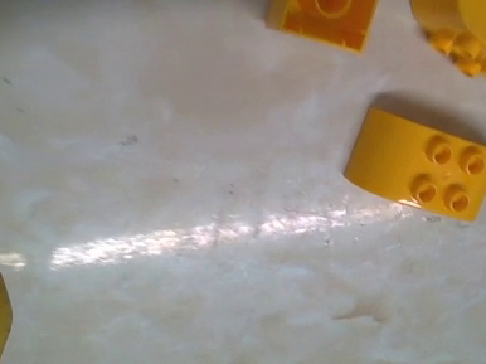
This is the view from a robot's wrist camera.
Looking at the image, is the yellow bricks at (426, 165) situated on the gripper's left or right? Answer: right
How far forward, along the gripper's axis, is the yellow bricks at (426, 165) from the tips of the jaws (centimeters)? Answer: 9.6 cm
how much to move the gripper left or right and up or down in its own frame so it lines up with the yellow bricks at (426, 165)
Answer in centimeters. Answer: right 6.6 cm, then down 2.9 cm
